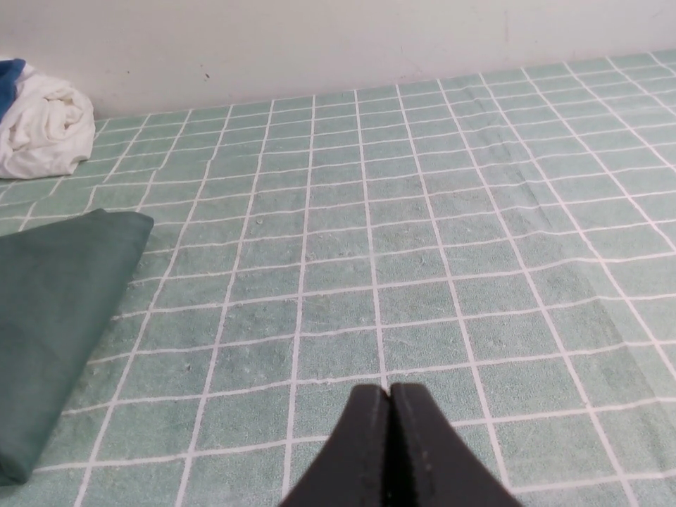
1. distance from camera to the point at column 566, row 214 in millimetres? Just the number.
446
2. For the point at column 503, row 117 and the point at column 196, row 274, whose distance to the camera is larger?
point at column 503, row 117
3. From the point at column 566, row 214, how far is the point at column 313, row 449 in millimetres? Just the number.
256
